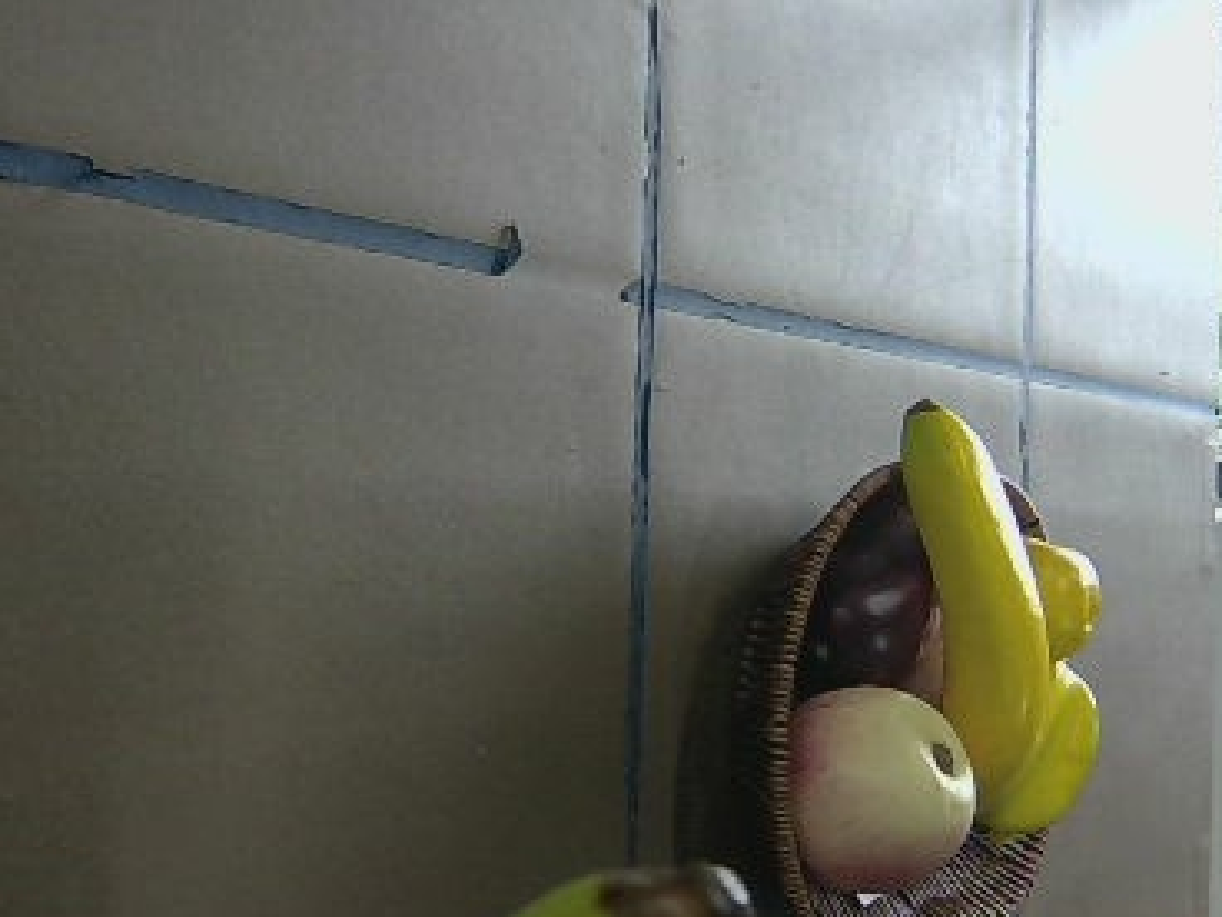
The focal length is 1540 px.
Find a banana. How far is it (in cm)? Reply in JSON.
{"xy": [997, 662], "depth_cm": 65.1}
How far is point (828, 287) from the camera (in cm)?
72.7
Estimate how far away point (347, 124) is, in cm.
49.0
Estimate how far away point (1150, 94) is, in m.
1.084
